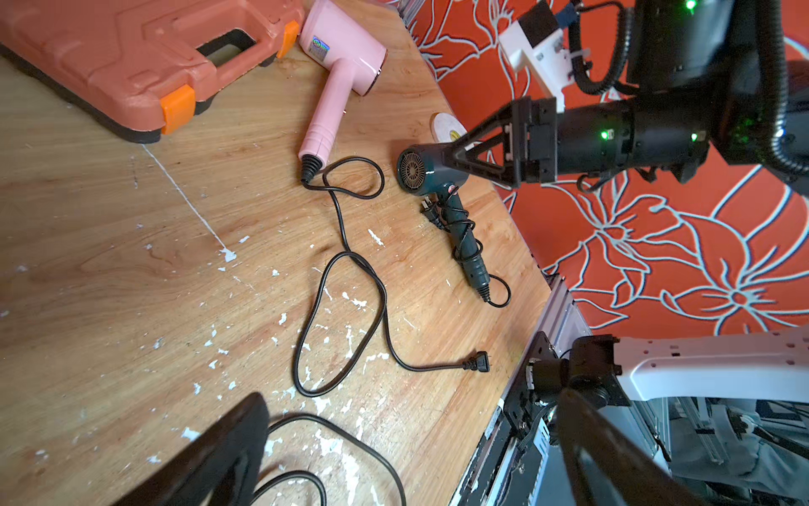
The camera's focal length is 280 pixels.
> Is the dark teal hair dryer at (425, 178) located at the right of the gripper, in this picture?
yep
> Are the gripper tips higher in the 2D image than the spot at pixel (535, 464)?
Yep.
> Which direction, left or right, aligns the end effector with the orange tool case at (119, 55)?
For the orange tool case at (119, 55), it's left.
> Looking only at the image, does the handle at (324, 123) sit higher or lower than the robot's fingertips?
In the image, the handle at (324, 123) appears higher than the robot's fingertips.
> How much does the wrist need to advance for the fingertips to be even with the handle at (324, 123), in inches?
Looks like 13 inches.
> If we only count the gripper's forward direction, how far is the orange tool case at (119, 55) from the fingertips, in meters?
Roughly 0.24 meters.
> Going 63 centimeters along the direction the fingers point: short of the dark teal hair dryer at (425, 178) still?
nope
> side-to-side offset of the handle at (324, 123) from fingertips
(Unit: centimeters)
For the handle at (324, 123): 11 centimeters left.
